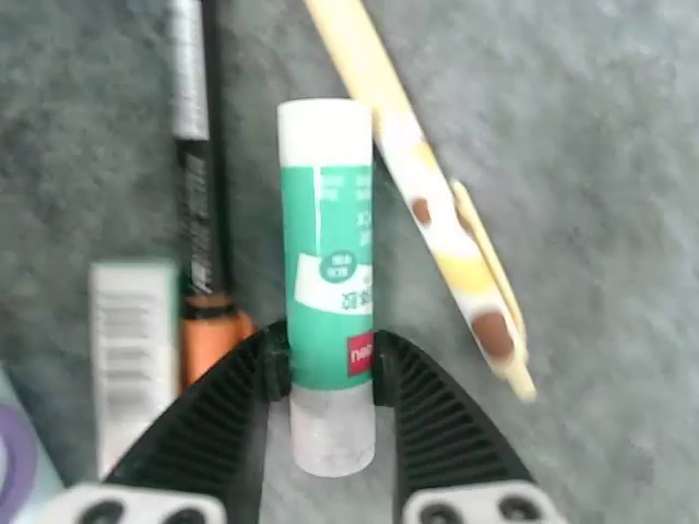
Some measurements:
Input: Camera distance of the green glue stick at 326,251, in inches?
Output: About 3.9 in from the camera.
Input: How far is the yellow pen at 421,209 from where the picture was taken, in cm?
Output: Around 11.4 cm.
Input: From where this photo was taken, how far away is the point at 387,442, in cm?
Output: 12.8 cm or so.
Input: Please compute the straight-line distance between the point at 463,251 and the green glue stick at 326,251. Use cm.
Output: It comes to 3.6 cm.
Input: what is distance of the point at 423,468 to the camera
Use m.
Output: That's 0.084 m.
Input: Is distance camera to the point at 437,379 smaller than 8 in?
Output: Yep
